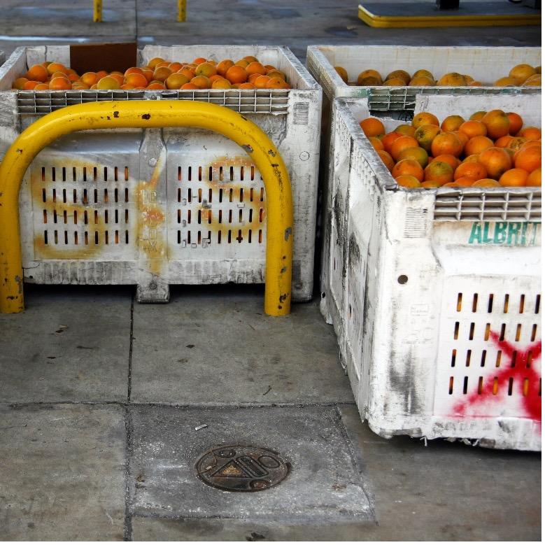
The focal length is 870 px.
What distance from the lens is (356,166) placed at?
3689mm

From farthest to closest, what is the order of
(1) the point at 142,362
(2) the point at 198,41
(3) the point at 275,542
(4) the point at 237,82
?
(2) the point at 198,41
(4) the point at 237,82
(1) the point at 142,362
(3) the point at 275,542

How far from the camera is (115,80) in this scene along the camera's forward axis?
4730mm

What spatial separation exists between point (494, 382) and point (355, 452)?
60 cm

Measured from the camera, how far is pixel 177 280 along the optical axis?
462cm

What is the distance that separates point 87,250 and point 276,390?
53.7 inches

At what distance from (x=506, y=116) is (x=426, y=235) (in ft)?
4.50

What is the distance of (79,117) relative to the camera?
4.09 metres

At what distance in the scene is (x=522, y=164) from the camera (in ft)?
11.7

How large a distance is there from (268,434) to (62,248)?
1.68m

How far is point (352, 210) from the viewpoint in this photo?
373 centimetres

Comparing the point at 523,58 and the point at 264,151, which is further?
the point at 523,58

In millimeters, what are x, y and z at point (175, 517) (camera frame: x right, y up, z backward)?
(-328, -832, -2951)

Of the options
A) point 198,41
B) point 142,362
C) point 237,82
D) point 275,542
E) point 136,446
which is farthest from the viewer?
point 198,41

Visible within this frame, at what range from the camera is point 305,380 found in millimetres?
3934

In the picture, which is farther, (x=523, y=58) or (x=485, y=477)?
(x=523, y=58)

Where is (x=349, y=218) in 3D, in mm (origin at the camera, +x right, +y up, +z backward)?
(336, 235, -3793)

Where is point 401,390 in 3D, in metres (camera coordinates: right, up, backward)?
(0.48, -0.44, -3.27)

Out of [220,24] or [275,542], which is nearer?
[275,542]

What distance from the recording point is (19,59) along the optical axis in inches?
205

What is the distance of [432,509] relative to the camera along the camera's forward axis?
3.00 metres

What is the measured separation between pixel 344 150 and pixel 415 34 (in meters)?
10.2

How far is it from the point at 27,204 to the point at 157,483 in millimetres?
1901
